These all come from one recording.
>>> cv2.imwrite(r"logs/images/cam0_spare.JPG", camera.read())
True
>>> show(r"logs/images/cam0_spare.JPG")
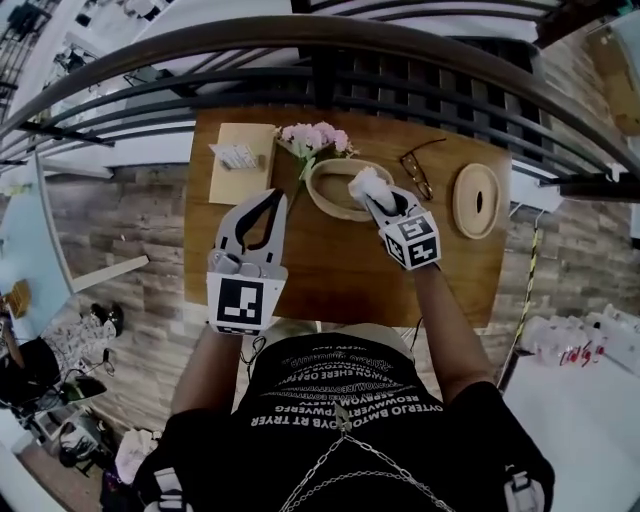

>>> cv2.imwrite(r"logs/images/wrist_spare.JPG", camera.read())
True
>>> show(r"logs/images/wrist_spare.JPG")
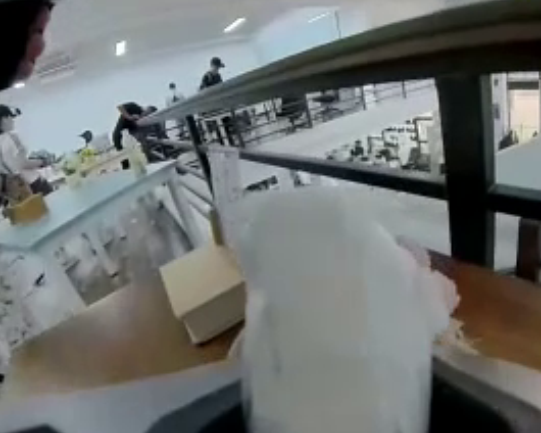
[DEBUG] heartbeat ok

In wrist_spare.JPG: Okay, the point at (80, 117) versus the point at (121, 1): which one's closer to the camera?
The point at (121, 1)
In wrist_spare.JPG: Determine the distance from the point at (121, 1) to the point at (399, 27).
4.71 m
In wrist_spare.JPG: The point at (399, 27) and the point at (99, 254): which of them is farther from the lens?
The point at (99, 254)
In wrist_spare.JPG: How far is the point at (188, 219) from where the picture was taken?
1.68 m
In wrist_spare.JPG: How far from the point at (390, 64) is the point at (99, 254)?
2.45 m
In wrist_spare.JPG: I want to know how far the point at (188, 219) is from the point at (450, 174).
1.48 m
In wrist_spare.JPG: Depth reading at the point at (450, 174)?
0.36 m
